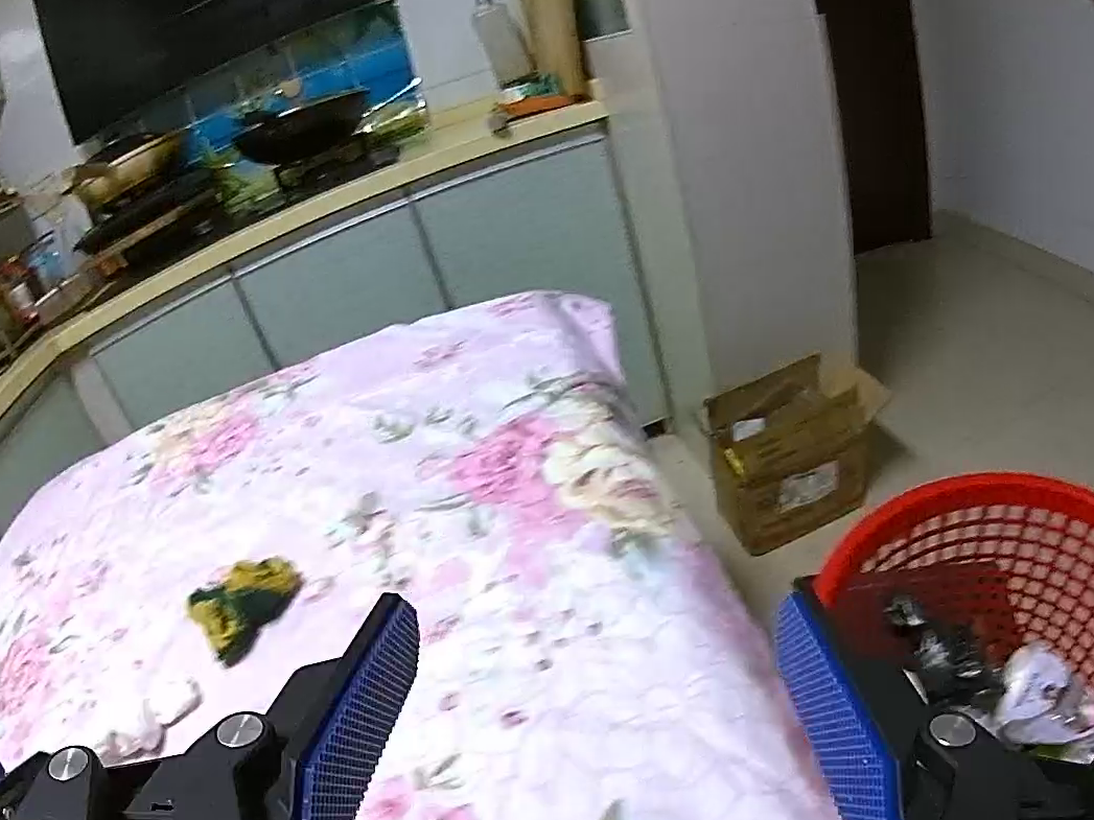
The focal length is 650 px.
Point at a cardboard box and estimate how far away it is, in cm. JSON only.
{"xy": [797, 448], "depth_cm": 106.2}
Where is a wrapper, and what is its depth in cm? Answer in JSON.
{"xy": [243, 594], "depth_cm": 30.3}
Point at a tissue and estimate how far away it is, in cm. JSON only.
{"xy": [160, 715], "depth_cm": 27.2}
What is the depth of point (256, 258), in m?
1.032
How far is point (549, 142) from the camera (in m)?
1.090
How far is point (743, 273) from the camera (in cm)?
104.3
